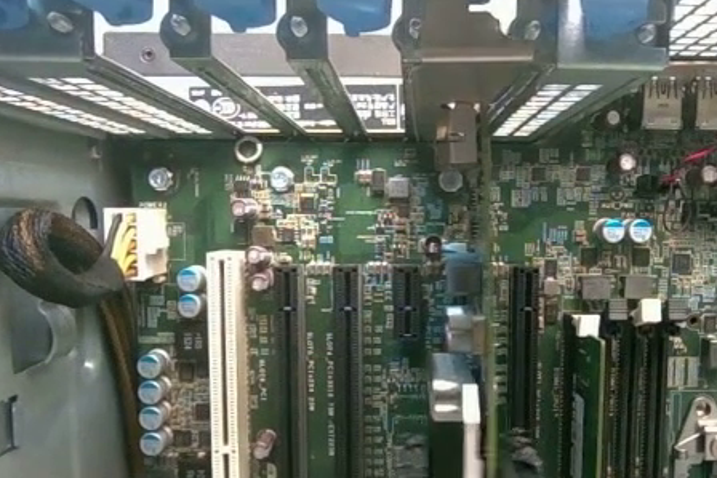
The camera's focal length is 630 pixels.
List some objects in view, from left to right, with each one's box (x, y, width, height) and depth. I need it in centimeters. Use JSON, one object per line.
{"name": "silver cylindrical capacitor", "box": [136, 349, 35, 30], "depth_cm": 21.4}
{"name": "silver cylindrical capacitor", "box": [138, 401, 33, 31], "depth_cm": 21.5}
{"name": "silver cylindrical capacitor", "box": [138, 377, 33, 27], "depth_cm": 21.4}
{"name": "silver cylindrical capacitor", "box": [139, 427, 34, 30], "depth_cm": 21.5}
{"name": "silver cylindrical capacitor", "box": [176, 265, 30, 28], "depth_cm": 21.2}
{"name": "silver cylindrical capacitor", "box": [176, 293, 30, 27], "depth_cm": 21.3}
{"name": "black expansion slot", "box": [392, 265, 32, 76], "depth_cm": 21.8}
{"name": "black expansion slot", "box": [507, 267, 32, 166], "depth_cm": 21.7}

